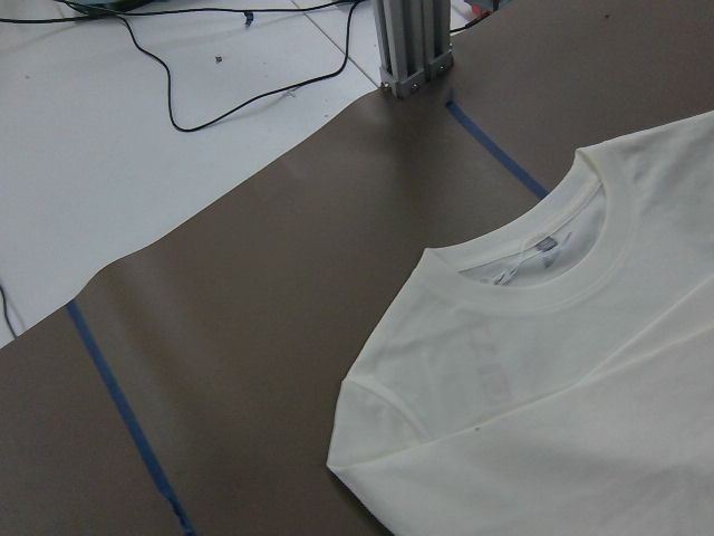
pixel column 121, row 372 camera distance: 44 centimeters.
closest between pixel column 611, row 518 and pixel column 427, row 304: Pixel column 611, row 518.
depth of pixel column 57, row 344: 46 centimeters.
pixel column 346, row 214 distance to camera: 47 centimeters.
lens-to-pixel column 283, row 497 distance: 39 centimeters.
